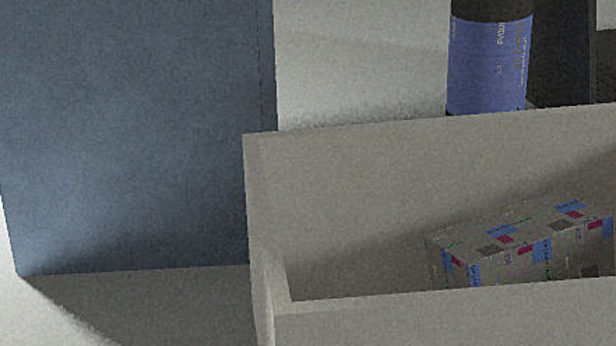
- Tell me the distance from the viewpoint to the bottle near 492,0.
- 103.5 cm
- Pick the farther one: the surface at 334,177 or the surface at 351,115.
- the surface at 351,115
- How much is the distance from the bottle near 492,0 to the surface at 464,276?
- 43.4 cm
- Estimate depth: the surface at 134,151.
- 84.3 cm
- Give me the range from the camera to the surface at 280,89.
- 132.0 cm
- Can you tell how far the surface at 464,276 is from the camera?
- 69.7 cm
- What depth does the camera see the surface at 201,249 at?
- 89.3 cm
- i need the depth for the surface at 369,140
- 76.9 cm
